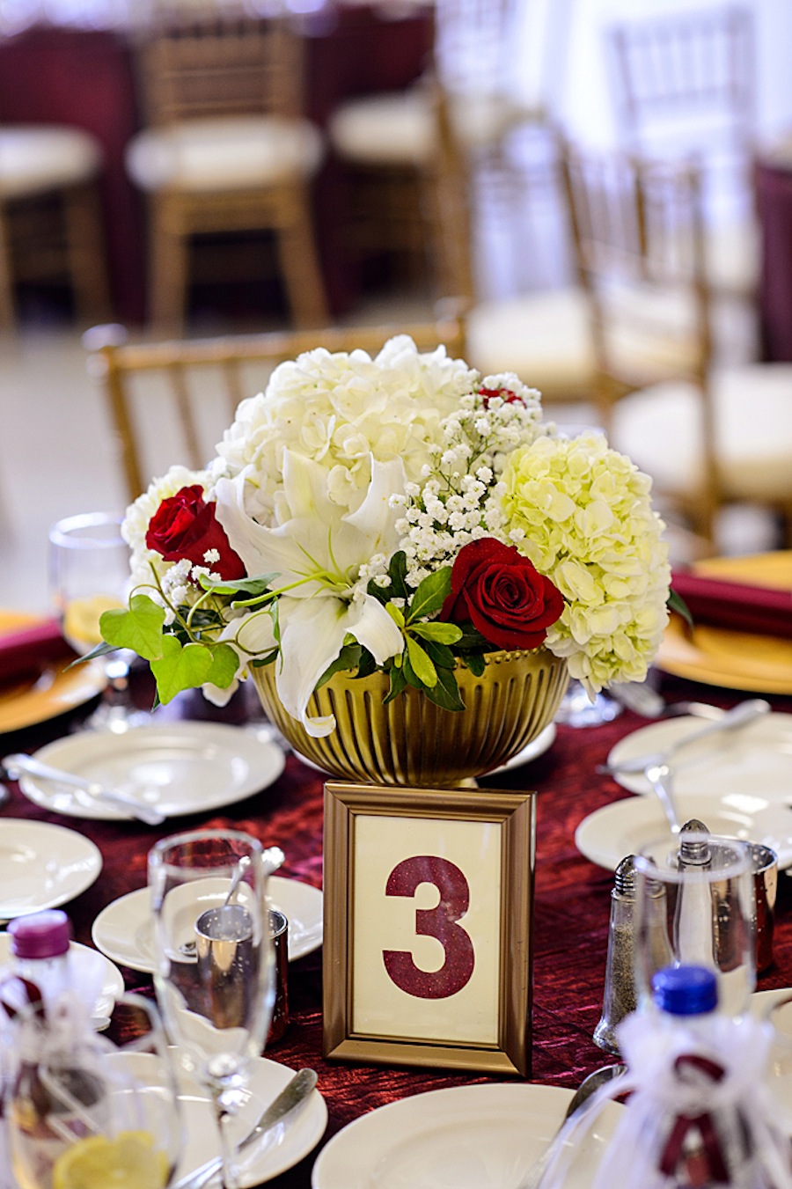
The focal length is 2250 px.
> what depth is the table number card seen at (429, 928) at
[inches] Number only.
51.7
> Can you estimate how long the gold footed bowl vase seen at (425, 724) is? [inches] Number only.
6.6
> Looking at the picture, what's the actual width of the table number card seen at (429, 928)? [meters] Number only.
0.119
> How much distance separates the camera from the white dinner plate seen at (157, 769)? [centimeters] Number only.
168.9
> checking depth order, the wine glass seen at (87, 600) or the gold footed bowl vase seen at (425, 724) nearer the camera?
gold footed bowl vase
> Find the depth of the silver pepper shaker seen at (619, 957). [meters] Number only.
1.326
